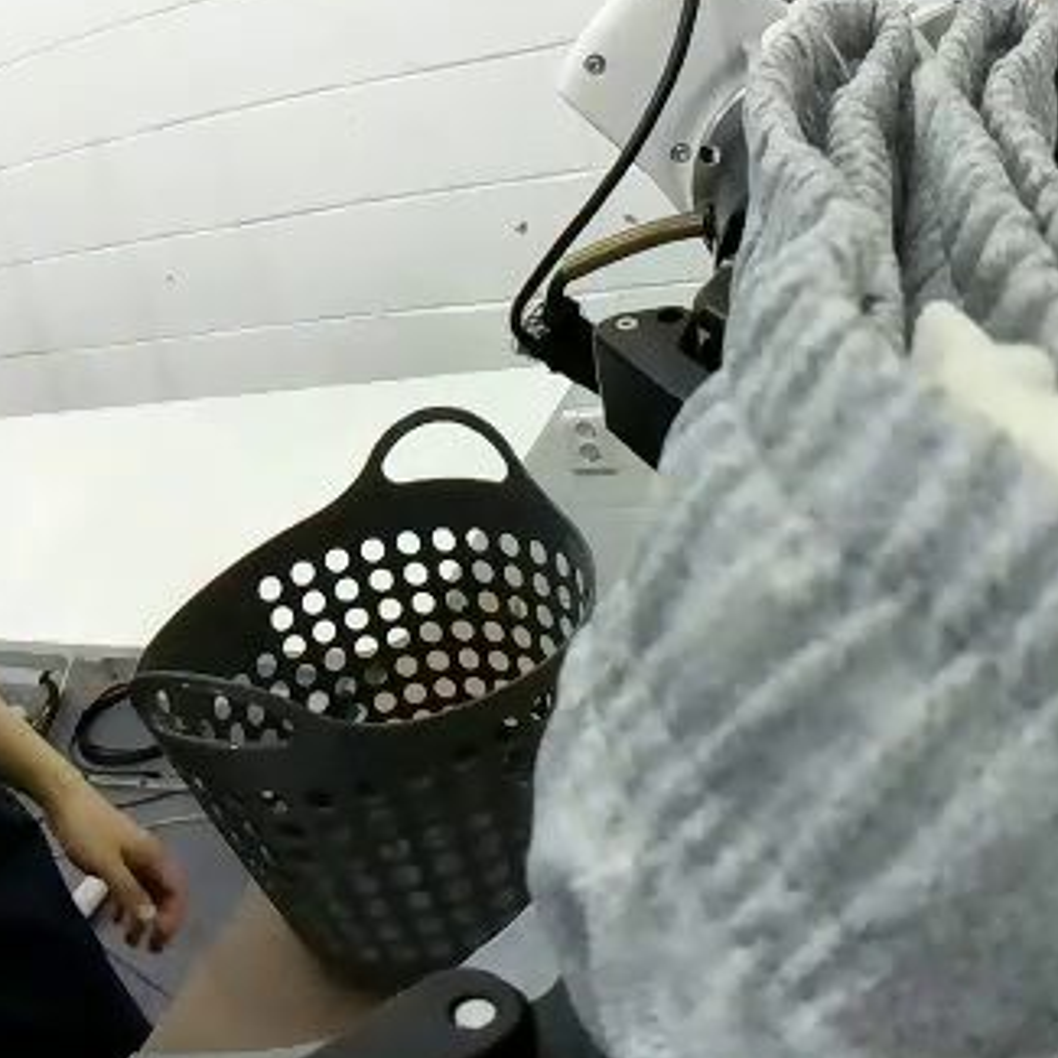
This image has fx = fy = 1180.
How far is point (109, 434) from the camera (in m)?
1.49
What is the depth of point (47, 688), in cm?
250.7
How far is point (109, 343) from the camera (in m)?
2.17
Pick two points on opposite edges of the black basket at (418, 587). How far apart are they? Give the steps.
Real size ≈ 23.1 cm
Edge pixels: (238, 852), (590, 558)
Apparent size = √((590 − 238)² + (852 − 558)²) = 459 px
